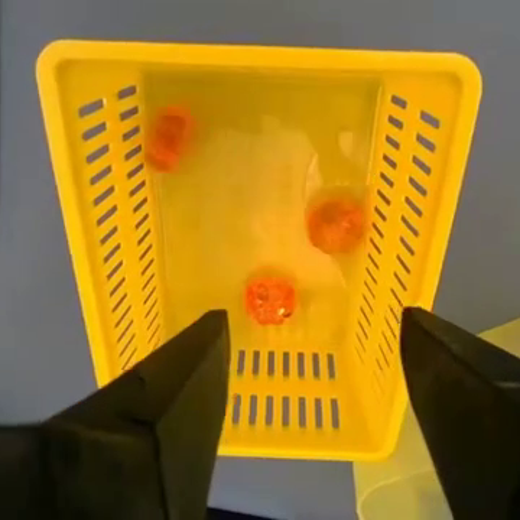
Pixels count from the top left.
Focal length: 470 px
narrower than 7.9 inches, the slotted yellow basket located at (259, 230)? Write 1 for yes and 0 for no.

1

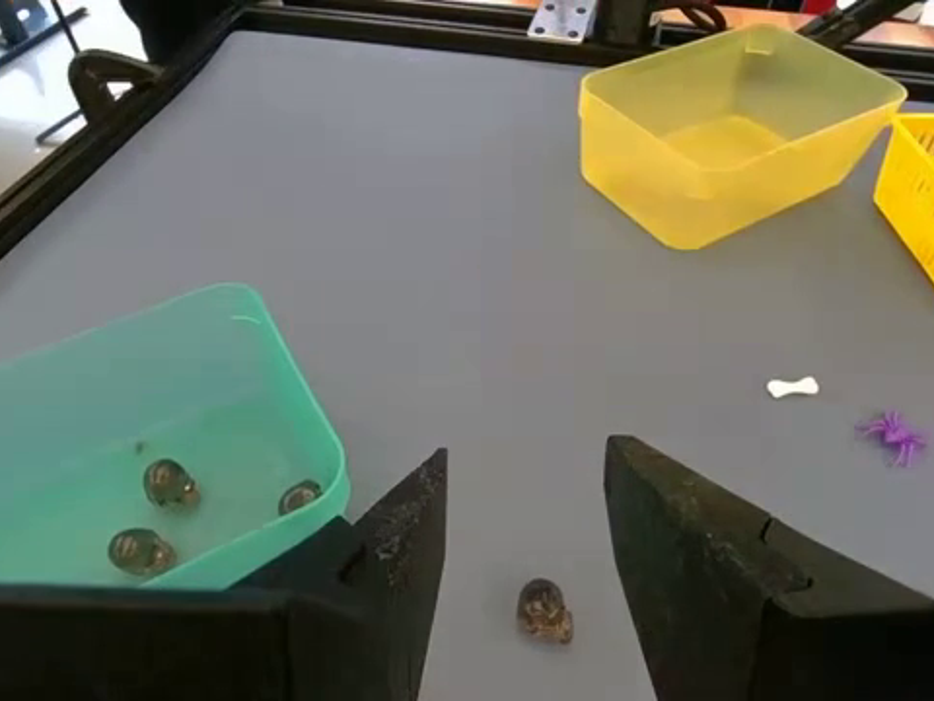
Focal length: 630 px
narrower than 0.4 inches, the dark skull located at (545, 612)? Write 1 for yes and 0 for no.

0

